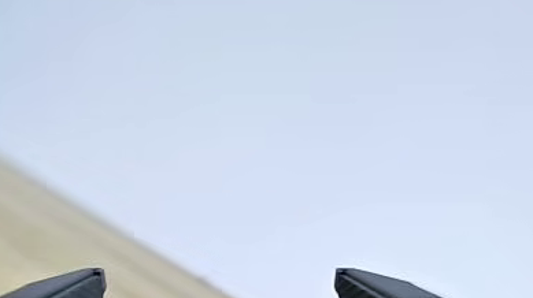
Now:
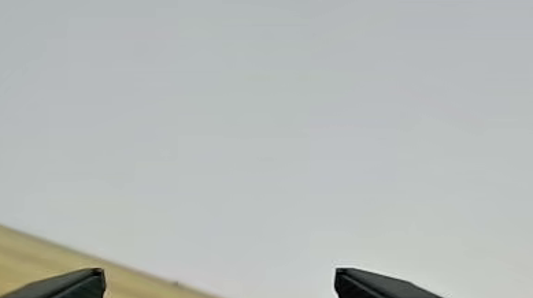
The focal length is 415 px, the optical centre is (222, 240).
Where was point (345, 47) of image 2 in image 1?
[416, 77]
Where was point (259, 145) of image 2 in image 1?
[309, 161]
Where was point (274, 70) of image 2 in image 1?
[338, 89]
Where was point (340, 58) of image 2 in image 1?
[408, 87]
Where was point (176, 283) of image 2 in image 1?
[202, 279]
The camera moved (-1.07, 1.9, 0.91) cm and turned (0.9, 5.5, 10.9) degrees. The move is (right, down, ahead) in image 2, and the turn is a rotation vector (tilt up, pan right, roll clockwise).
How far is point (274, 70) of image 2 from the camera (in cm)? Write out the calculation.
Same point in image 1: (338, 89)
Lens distortion: small
Without the rotation = (338, 89) rotated by (-0.9, -5.5, -10.9) degrees = (267, 84)
Disparity in y = 84 − 70 = 14 px
Pixels from centre = 84 − 240 = -156 px
Depth = (focal length × move down − pixels from centre × move ahead) / disparity = (415 × 1.9 − (-156) × 0.91) / 14 = (788.5 − (-141.96)) / 14 = 930.46 / 14 = 66.5 cm
